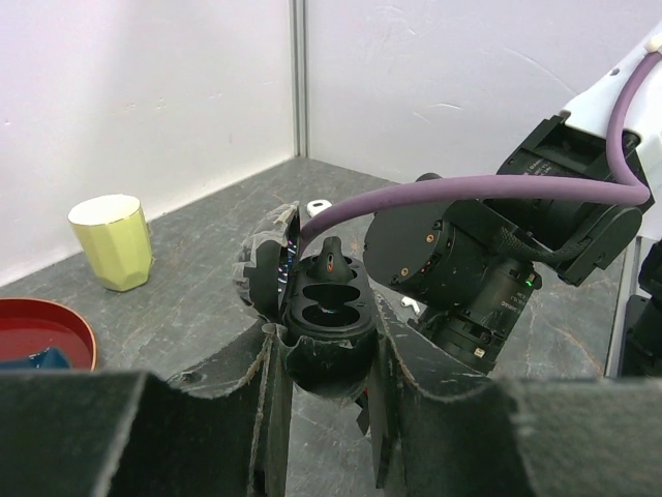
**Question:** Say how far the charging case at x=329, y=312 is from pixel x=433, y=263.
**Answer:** 0.107 m

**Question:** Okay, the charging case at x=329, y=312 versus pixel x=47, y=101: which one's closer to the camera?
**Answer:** The charging case at x=329, y=312

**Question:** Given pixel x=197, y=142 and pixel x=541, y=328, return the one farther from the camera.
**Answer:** Pixel x=197, y=142

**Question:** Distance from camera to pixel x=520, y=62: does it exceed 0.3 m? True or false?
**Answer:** True

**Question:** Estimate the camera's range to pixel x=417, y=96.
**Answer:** 0.810 m

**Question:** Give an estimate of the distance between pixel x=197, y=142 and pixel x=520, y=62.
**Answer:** 0.602 m

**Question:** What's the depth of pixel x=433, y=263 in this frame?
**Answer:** 0.212 m

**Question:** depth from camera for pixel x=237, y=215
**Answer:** 0.736 m

